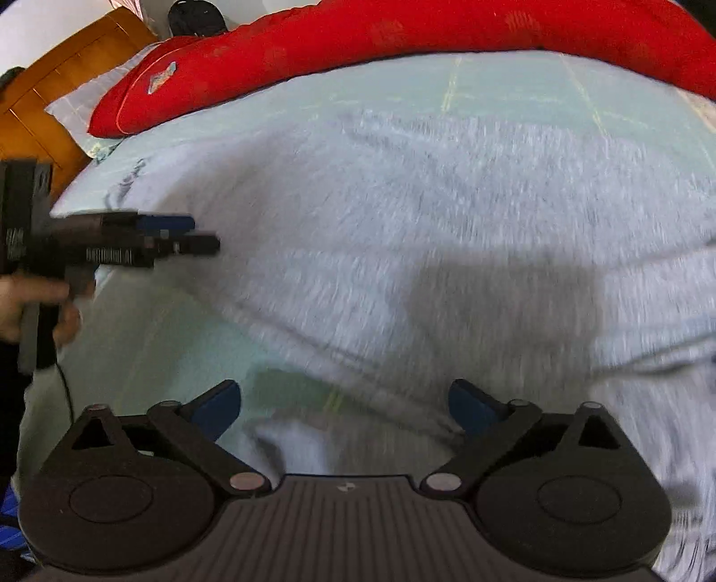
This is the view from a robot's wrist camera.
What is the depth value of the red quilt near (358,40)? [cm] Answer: The depth is 38.1 cm.
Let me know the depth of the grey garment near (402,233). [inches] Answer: 7.2 in.
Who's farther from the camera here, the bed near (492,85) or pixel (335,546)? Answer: The bed near (492,85) is farther.
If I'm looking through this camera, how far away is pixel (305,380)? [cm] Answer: Around 15.6 cm.
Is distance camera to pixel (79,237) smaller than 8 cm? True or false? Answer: false
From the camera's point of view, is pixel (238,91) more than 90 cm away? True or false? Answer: false
